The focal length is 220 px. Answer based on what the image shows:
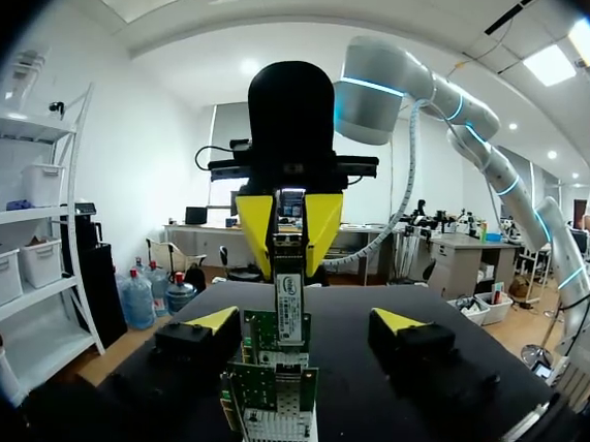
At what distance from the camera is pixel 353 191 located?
2.877m

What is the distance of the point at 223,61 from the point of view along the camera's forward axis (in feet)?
5.768

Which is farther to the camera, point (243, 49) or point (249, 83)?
point (249, 83)

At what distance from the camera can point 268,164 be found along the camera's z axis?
0.184 meters

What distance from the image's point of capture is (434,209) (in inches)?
104.21

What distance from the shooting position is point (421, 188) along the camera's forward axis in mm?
2672

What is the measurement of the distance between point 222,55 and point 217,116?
1.392 m

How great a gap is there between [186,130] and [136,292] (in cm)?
235.2

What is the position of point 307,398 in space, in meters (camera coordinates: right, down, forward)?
(0.007, 0.117, 0.108)

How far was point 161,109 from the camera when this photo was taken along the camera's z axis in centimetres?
204.1

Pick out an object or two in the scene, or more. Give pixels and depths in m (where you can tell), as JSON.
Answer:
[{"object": "optical module", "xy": [290, 308]}, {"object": "network card", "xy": [274, 385], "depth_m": 0.108}]

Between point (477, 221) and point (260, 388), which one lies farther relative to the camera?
point (477, 221)

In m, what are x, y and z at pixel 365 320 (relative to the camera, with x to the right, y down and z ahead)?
(0.154, 0.220, 0.427)

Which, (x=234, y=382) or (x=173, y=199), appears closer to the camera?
(x=234, y=382)

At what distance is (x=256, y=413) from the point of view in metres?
0.107

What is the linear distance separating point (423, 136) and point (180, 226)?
138.76 inches

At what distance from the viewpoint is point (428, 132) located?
2614mm

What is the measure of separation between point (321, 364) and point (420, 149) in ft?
10.440
